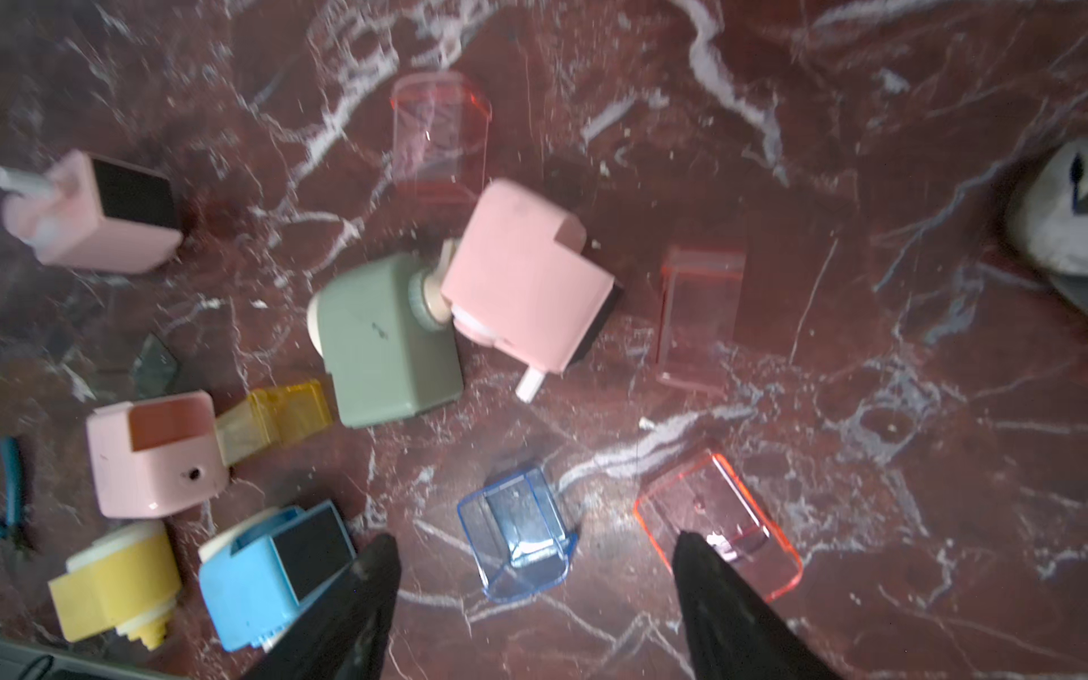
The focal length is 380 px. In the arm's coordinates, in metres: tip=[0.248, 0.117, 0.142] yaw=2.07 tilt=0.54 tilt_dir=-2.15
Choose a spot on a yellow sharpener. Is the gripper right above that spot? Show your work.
Yellow sharpener: at (119, 589)
Where the gripper would land: (598, 429)
Offset right in the image ≈ -0.371 m
Offset up in the image ≈ -0.139 m
Image right, in the arm's axes = (cos(yaw), sin(yaw)) = (cos(2.07), sin(2.07)) = (-0.479, 0.878)
Image up, in the arm's axes = (-sin(yaw), cos(yaw)) = (-0.878, -0.479)
Move = offset right * image right + offset up * image up = -0.371 * (-0.479, 0.878) + (-0.139) * (-0.878, -0.479) = (0.300, -0.259) m
New position = tip + move = (0.248, 0.117) + (0.300, -0.259) = (0.548, -0.142) m
Length of the move = sqrt(0.300^2 + (-0.259)^2) = 0.396 m
Lined up (within 0.02 m)? 0.396 >= 0.02, so no
